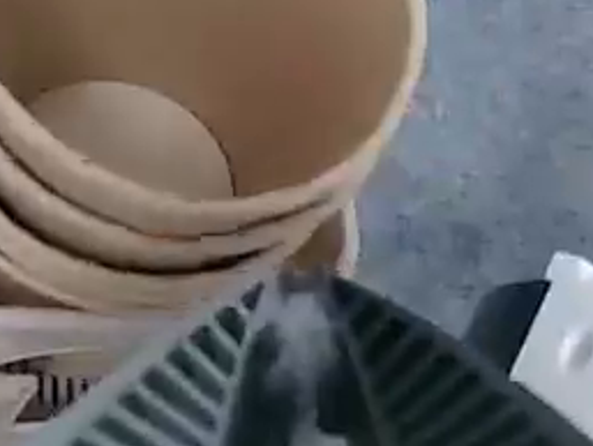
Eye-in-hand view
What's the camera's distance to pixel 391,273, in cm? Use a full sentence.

From the lens, pixel 391,273 is about 39.6 cm away.

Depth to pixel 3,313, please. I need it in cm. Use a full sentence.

The z-distance from the camera to pixel 3,313 is 17.7 cm.

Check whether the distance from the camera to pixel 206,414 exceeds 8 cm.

Yep

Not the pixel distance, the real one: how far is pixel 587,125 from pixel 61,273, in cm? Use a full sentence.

The 3D distance between pixel 587,125 and pixel 61,273 comes to 34.5 cm.

